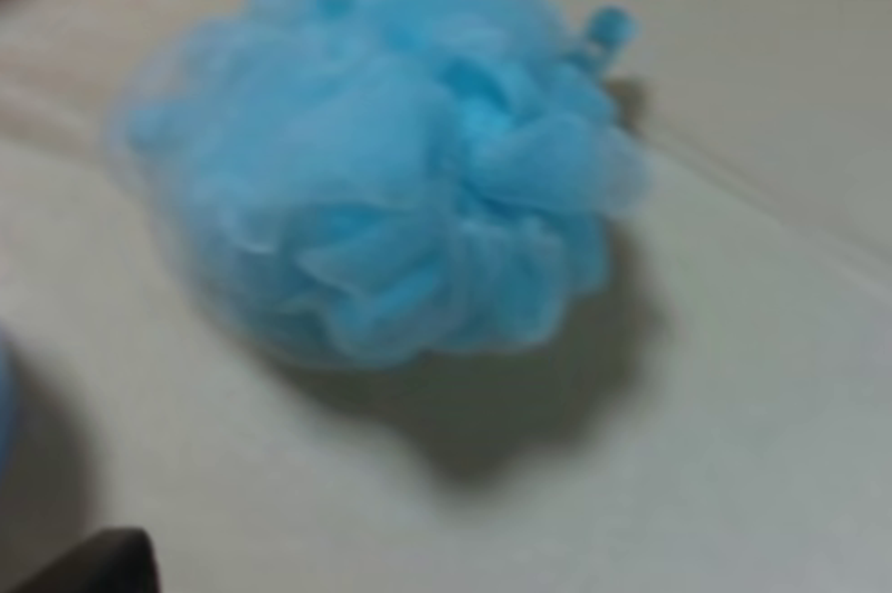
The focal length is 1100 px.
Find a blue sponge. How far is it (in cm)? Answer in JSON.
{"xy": [386, 150], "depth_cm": 28.1}
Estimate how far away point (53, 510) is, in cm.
34.4
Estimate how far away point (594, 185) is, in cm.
32.2
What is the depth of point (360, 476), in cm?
36.8
